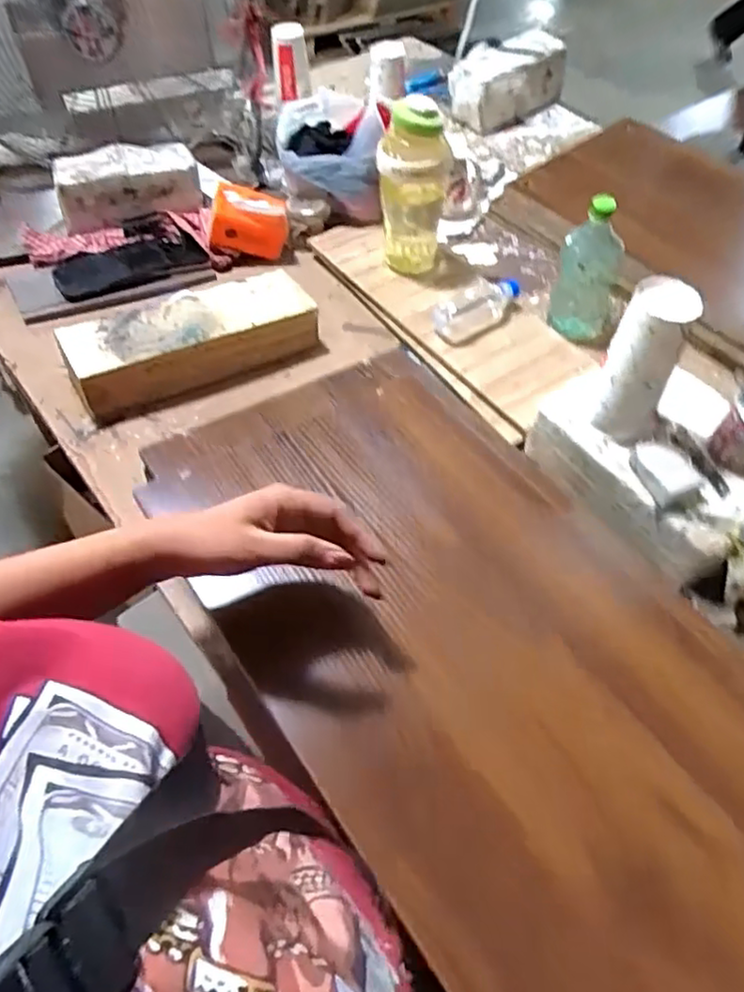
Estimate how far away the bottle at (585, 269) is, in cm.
94.2
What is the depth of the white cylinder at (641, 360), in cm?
74.8
